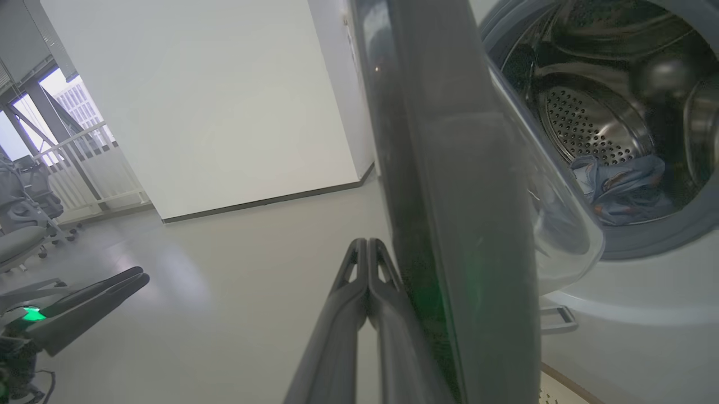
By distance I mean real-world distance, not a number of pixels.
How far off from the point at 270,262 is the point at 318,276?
13.12 inches

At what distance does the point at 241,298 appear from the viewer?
3.564 feet

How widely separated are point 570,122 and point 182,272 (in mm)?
1714

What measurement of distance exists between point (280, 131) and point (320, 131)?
0.275 meters

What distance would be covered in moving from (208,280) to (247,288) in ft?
0.930

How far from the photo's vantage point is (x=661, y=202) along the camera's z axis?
0.352 m

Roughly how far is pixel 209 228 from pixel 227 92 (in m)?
0.953

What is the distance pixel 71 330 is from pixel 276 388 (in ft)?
1.826

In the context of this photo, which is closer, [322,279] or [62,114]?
[322,279]

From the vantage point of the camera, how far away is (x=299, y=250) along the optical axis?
1320mm

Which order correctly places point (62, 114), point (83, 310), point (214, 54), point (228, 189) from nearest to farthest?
point (83, 310) → point (214, 54) → point (228, 189) → point (62, 114)

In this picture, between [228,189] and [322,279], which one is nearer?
[322,279]

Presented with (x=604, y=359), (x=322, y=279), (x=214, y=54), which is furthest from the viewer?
(x=214, y=54)

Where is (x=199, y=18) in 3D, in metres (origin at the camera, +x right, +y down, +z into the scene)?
(-0.923, -1.212, 1.564)

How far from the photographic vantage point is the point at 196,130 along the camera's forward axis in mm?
1923

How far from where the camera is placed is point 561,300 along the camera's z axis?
0.398 meters

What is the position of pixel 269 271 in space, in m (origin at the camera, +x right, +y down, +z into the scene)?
(-0.391, 0.211, 1.222)

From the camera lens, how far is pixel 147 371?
0.833 m

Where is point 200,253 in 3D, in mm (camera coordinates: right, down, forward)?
(-924, 173, 1612)

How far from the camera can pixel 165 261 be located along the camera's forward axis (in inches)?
65.09

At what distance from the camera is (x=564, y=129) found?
64.0 centimetres

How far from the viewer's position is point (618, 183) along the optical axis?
356 millimetres
